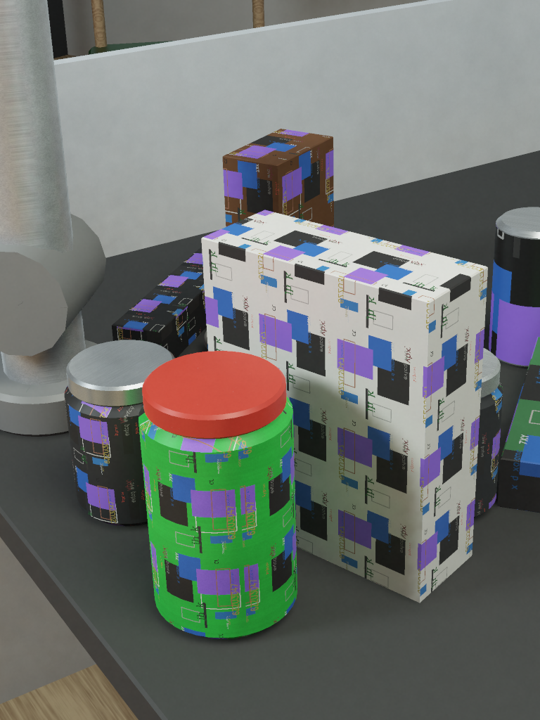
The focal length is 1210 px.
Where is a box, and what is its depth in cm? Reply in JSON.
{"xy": [363, 386], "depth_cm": 70.2}
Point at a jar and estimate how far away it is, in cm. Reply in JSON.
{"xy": [220, 493], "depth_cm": 66.2}
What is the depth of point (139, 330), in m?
1.014
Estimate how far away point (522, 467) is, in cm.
81.1
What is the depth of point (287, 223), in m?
0.760
